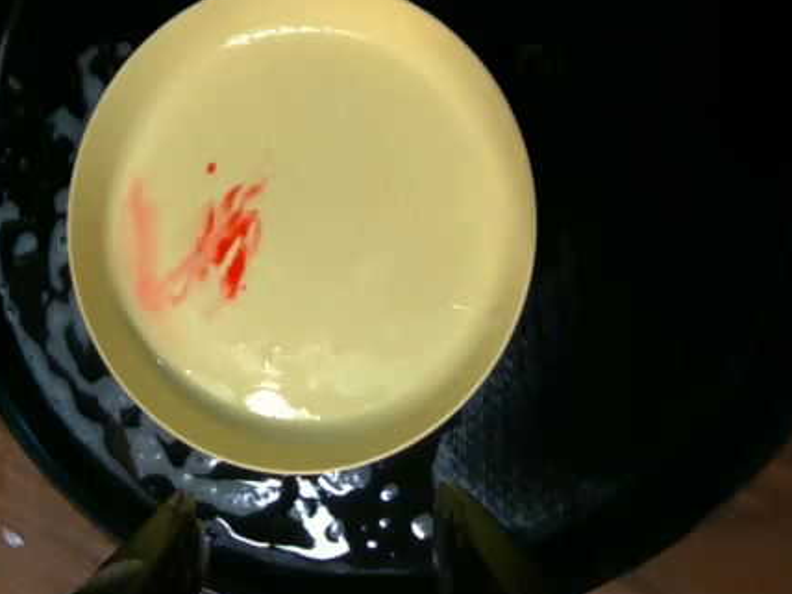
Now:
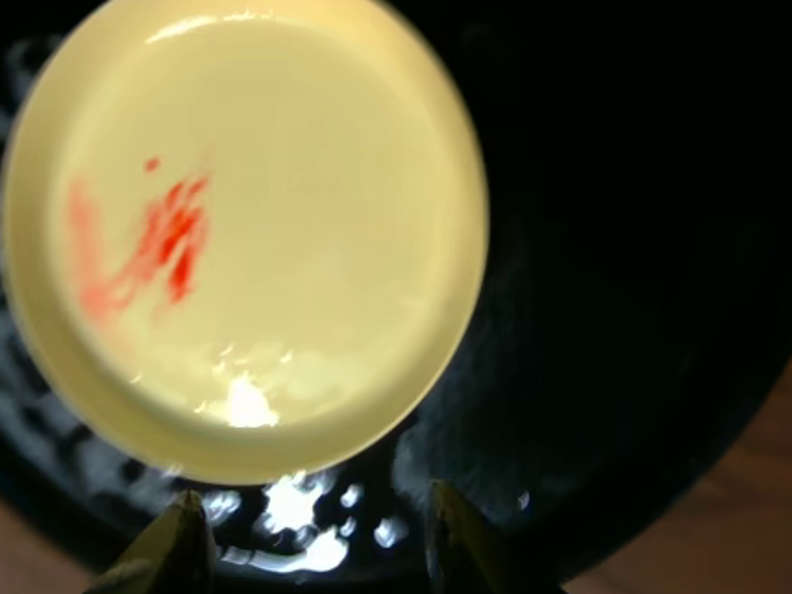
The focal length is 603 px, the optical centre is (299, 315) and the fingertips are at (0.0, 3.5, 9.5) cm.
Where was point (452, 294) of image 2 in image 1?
[499, 303]
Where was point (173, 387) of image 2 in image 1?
[222, 380]
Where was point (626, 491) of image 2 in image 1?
[663, 500]
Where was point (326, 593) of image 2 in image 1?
[356, 583]
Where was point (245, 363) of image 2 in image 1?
[293, 360]
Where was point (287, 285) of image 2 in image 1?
[337, 287]
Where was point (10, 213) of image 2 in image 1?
[73, 210]
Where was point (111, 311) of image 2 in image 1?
[166, 306]
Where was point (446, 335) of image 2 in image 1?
[492, 342]
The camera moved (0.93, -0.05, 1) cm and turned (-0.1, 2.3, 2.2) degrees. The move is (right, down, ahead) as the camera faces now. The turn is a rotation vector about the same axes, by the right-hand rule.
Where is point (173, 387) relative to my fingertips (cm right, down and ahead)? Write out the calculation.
Match in image 1: (222, 380)
Lens distortion: small
Corrected for the turn = (222, 380) rotated by (0.1, -2.3, -2.2) degrees = (200, 383)
Parallax in x = 200 - 173 = 27 px
Pixels from centre = 200 - 299 = -99 px
Depth = (focal length × move right - pixels from centre × move ahead) / parallax = (603 × 0.93 - (-99) × 1) / 27 = (560.79 - (-99)) / 27 = 659.79 / 27 = 24.4 cm
Right of the camera = (x - centre x) × depth / focal length = (173 - 299) × 24.4 / 603 = -5.1 cm
Down from the camera = (y - centre y) × depth / focal length = (387 - 315) × 24.4 / 603 = 2.9 cm
Offset = (right, down, depth) - fingertips = (-5.1, 2.9, 24.4) - (0.0, 3.5, 9.5) = (-5.1, -0.6, 14.9) cm
Between the fingers? no
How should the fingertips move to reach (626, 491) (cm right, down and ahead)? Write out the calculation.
Match in image 1: (663, 500)
Lens distortion: small, but the parallax is too slight for a reliable depth
Estimated depth ≈ 20.5 cm
Right of the camera = (x - centre x) × depth / focal length = (626 - 299) × 20.5 / 603 = 11.1 cm
Down from the camera = (y - centre y) × depth / focal length = (491 - 315) × 20.5 / 603 = 6.0 cm
Offset = (right, down, depth) - fingertips = (11.1, 6.0, 20.5) - (0.0, 3.5, 9.5) = (11.1, 2.5, 11.0) cm
Between the fingers? no
